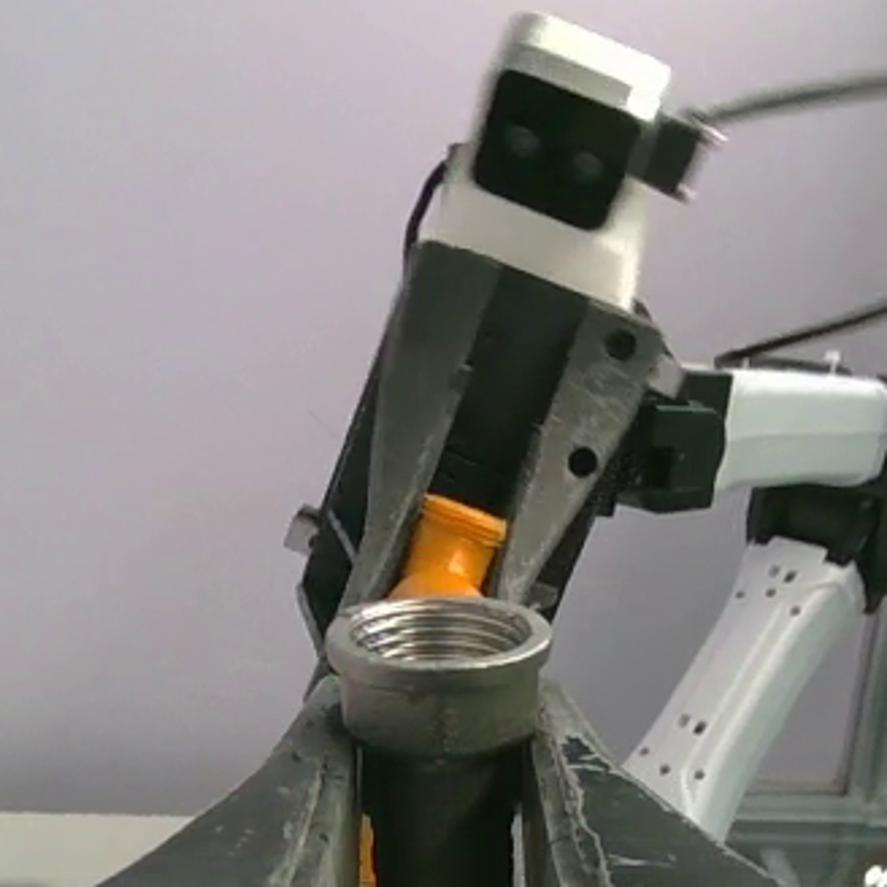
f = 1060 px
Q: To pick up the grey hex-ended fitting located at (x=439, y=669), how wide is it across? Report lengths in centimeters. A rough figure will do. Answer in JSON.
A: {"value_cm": 2}
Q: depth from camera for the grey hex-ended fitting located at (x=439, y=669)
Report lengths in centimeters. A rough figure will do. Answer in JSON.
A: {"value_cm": 11}
